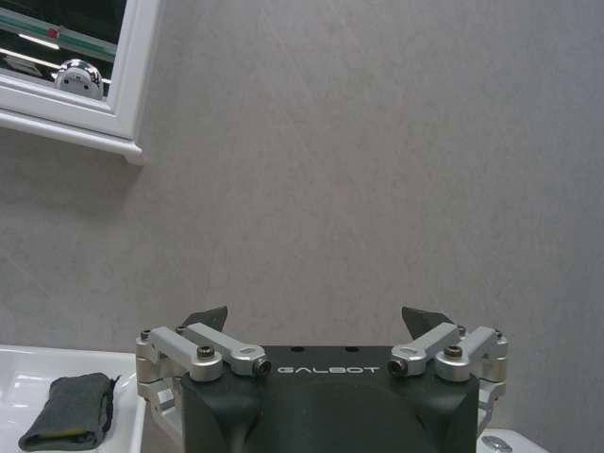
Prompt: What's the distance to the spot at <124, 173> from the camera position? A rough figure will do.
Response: About 66 cm.

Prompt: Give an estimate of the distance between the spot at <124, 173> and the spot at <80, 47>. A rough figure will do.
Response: About 20 cm.

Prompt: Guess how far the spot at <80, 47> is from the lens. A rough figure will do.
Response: 57 cm from the camera.

